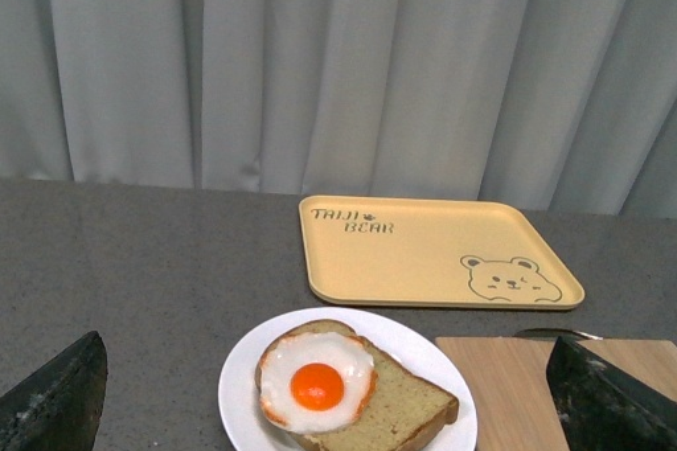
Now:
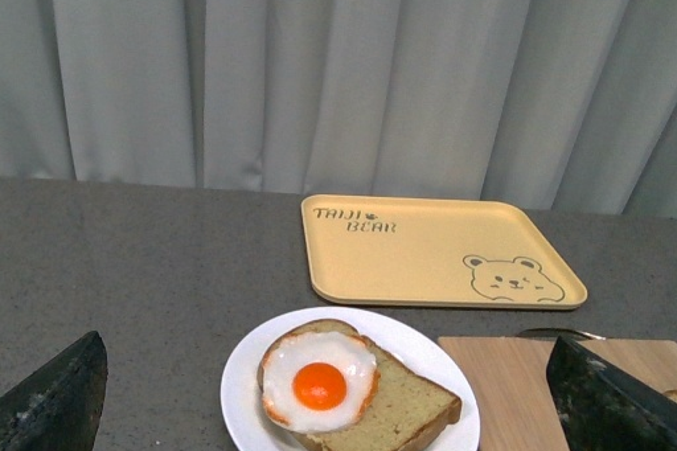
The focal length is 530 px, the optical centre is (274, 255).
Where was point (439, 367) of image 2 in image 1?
[437, 367]
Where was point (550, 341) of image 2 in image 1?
[549, 342]
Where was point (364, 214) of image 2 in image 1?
[361, 215]
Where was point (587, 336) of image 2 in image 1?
[584, 336]
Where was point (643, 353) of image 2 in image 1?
[640, 353]
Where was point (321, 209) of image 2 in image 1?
[319, 210]
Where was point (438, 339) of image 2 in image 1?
[435, 339]
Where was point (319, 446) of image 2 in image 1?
[316, 446]
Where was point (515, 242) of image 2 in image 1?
[512, 243]
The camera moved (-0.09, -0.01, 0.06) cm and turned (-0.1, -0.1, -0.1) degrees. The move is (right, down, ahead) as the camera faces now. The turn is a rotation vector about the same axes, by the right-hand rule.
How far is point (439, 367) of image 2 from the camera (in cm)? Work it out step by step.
In image 1: (437, 367)
Lens distortion: small
Without the rotation = (437, 367) rotated by (0.1, 0.1, 0.1) degrees = (438, 366)
Disparity in x = 438 - 439 = -1 px, too small to triangulate
Depth: about 44.8 cm
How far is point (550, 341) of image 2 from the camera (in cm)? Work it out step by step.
In image 1: (549, 342)
Lens distortion: small
Without the rotation = (549, 342) rotated by (0.1, 0.1, 0.1) degrees = (550, 342)
Disparity in y = 342 - 341 = 1 px, too small to triangulate
Depth: about 50.9 cm
